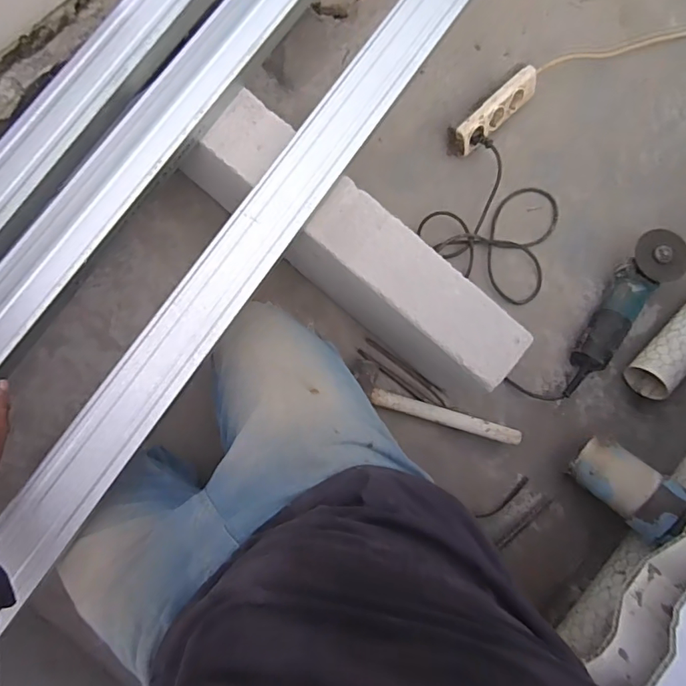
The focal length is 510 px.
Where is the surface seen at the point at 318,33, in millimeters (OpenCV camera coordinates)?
(-43, -534, 883)

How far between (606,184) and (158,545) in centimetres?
94.8

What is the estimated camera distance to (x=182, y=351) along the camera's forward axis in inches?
23.05

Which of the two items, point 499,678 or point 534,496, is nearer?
point 499,678

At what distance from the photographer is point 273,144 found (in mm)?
676

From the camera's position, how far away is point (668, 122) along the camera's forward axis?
1.008 meters

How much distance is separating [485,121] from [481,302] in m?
0.380

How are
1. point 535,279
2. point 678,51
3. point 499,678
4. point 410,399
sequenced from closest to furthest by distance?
point 499,678
point 410,399
point 535,279
point 678,51

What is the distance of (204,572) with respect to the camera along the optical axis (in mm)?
515

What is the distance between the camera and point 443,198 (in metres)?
0.912

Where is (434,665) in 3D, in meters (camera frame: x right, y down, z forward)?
(0.045, 0.160, 0.253)

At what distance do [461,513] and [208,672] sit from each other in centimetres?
29.1

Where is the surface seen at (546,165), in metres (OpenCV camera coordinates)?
(0.375, -0.327, 0.948)

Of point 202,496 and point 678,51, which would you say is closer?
point 202,496

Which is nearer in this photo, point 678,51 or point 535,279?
point 535,279

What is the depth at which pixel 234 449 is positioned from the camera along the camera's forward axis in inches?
23.76

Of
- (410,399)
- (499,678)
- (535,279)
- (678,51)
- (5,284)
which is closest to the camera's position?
(499,678)

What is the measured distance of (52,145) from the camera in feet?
1.996

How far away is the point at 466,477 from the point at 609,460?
8.55 inches

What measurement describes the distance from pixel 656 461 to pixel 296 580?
0.789 meters

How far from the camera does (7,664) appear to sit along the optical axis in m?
0.671

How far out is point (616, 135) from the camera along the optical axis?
95.5cm

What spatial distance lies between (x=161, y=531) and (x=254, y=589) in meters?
0.244
